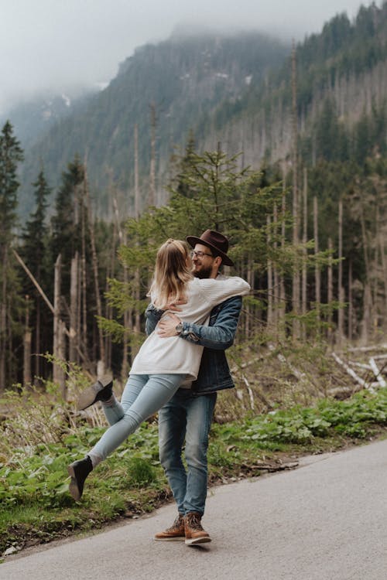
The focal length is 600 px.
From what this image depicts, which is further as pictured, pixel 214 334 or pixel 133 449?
pixel 133 449

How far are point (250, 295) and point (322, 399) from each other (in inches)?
96.9

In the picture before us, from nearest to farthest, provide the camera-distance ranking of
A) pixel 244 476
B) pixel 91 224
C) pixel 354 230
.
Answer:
pixel 244 476 < pixel 91 224 < pixel 354 230

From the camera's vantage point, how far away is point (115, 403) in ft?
12.7

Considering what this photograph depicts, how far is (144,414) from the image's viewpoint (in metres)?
3.99

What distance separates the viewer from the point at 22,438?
789cm

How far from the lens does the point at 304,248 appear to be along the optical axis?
1102 cm

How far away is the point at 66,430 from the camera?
820cm

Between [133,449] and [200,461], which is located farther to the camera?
[133,449]

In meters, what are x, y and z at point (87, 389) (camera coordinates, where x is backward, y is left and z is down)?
(-3.84, 0.68, 0.64)

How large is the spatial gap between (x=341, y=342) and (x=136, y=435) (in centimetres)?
1591

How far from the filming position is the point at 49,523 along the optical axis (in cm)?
481

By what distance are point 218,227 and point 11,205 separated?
2991 cm

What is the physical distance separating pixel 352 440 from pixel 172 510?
13.6 ft

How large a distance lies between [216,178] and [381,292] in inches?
1489

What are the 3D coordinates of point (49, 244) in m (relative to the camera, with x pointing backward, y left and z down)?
(-45.34, 10.88, -3.41)

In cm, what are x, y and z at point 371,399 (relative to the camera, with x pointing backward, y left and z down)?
(-1105, -328, 201)

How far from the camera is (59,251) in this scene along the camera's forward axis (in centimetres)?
4303

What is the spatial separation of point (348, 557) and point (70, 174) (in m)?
45.2

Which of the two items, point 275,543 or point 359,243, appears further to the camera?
point 359,243

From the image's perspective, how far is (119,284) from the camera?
1089 centimetres

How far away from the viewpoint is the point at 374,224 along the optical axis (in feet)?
167

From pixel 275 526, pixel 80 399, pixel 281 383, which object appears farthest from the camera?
pixel 281 383
